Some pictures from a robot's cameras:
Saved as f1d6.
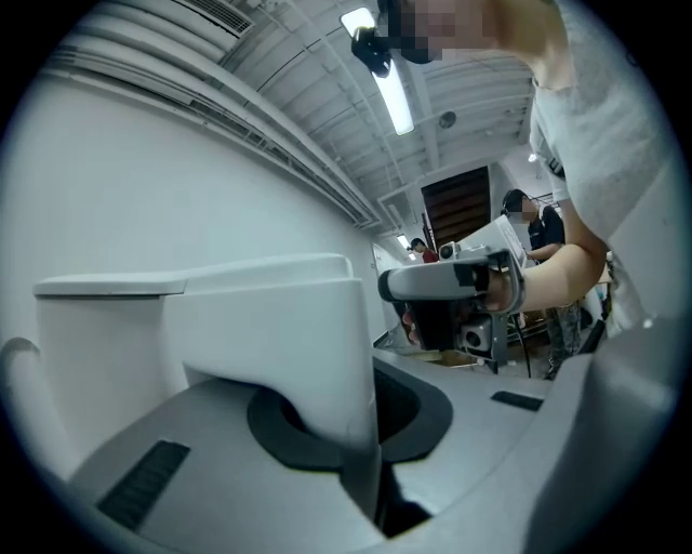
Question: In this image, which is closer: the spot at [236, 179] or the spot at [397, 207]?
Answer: Between the spot at [236, 179] and the spot at [397, 207], the one closer to the camera is the spot at [236, 179].

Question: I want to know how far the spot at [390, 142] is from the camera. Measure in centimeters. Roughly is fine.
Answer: The spot at [390, 142] has a depth from the camera of 162 cm.

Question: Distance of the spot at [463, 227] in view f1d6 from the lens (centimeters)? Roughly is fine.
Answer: In camera coordinates, the spot at [463, 227] in view f1d6 has a depth of 273 cm.

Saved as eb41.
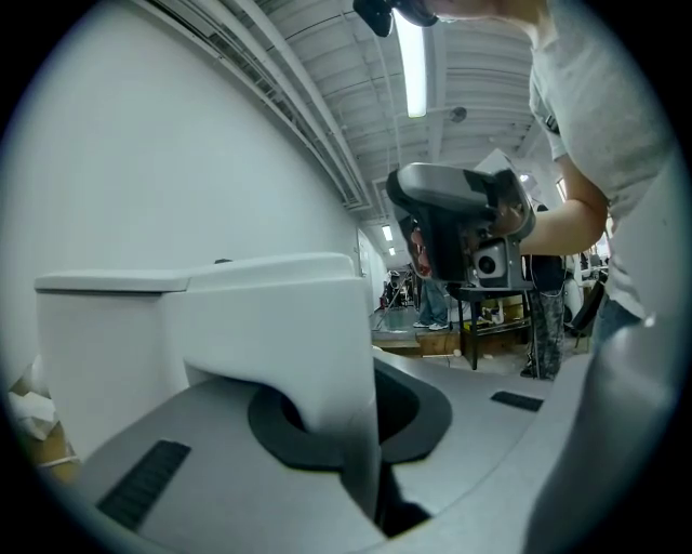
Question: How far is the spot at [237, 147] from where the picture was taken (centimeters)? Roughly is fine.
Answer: The spot at [237, 147] lies at roughly 81 cm from the camera.

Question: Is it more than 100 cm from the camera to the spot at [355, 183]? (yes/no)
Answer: yes

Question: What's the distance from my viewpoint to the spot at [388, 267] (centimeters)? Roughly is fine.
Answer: The depth at the spot at [388, 267] is 425 cm.

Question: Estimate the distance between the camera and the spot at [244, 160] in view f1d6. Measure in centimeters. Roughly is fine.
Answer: The spot at [244, 160] in view f1d6 has a depth from the camera of 113 cm.

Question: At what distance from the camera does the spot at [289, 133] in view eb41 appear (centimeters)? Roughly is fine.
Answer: Along the camera's viewing axis, the spot at [289, 133] in view eb41 is 135 cm out.

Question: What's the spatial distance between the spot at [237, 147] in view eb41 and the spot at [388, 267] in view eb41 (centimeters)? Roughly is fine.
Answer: The straight-line distance between the spot at [237, 147] in view eb41 and the spot at [388, 267] in view eb41 is 397 cm.

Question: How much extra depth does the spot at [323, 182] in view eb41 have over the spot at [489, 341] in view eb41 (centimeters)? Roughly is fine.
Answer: The additional distance from the camera to the spot at [323, 182] in view eb41, beyond the spot at [489, 341] in view eb41, is 62 cm.

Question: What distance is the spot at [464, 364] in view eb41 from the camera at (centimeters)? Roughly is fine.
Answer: The camera's distance to the spot at [464, 364] in view eb41 comes out to 139 cm.

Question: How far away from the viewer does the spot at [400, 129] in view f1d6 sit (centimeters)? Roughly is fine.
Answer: Seen from the camera, the spot at [400, 129] in view f1d6 lies at a depth of 116 cm.

